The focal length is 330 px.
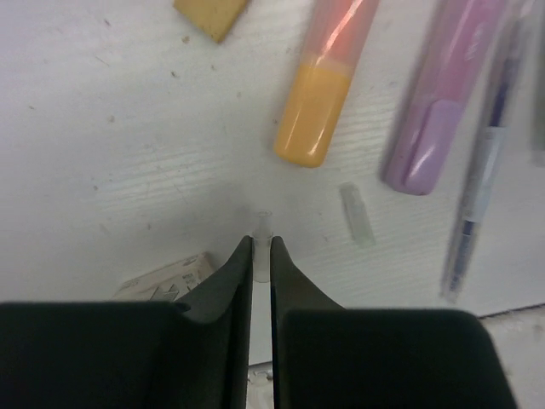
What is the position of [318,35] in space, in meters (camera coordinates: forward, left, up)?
(0.133, -0.016, 0.069)

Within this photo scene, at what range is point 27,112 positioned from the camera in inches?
5.96

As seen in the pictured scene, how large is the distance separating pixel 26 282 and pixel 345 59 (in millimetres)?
202

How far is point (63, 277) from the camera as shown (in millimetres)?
182

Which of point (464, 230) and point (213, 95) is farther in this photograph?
point (464, 230)

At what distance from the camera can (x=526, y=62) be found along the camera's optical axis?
152 mm

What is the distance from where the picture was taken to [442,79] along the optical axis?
141mm

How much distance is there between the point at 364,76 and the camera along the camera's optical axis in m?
0.151

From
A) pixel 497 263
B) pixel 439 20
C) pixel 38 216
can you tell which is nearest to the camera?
pixel 439 20

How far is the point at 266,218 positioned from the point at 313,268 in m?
0.040

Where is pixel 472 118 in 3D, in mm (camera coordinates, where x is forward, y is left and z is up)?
(160, -95, 43)

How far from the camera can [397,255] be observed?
185 mm

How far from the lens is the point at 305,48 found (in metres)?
0.138

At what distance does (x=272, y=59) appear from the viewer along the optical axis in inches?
5.81

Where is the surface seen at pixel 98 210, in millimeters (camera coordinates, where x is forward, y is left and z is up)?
(169, 92, -2)

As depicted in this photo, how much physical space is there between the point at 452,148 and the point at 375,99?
0.048m

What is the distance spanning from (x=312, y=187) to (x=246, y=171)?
34 millimetres

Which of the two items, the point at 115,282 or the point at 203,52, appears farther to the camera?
the point at 115,282

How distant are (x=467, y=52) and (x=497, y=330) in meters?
0.165

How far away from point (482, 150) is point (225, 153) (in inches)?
4.99

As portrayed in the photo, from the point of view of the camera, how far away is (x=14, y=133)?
0.154m

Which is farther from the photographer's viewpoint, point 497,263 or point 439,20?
point 497,263

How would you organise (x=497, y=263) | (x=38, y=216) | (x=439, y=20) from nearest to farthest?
(x=439, y=20), (x=38, y=216), (x=497, y=263)
